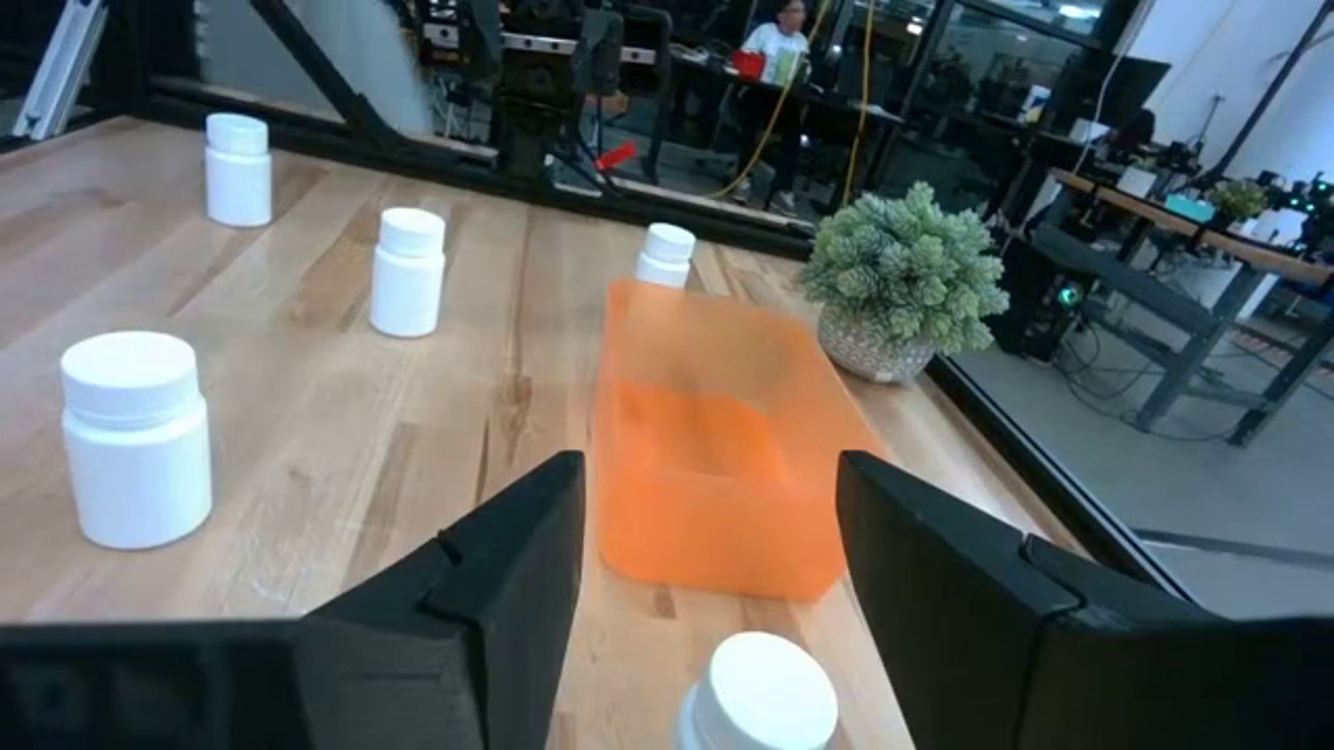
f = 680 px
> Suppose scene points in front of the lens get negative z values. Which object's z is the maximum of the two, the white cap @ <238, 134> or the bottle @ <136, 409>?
The bottle
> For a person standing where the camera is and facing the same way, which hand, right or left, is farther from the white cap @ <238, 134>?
Right
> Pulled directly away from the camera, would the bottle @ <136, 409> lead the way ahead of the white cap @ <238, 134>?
No
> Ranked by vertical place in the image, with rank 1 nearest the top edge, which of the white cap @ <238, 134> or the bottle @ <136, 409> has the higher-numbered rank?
The bottle
